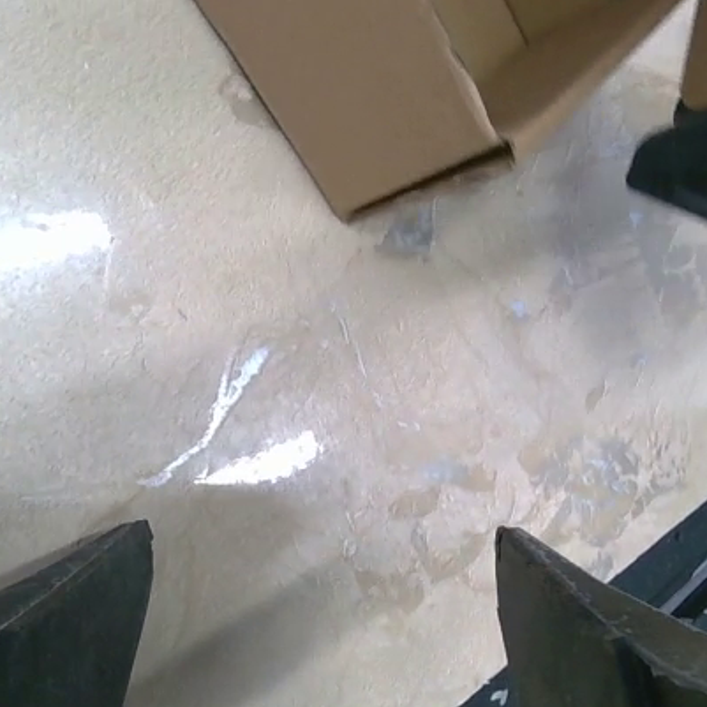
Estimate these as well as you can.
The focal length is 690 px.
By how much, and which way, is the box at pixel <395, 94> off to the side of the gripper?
1.6 cm right.
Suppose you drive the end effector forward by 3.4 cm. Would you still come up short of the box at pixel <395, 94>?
Yes.
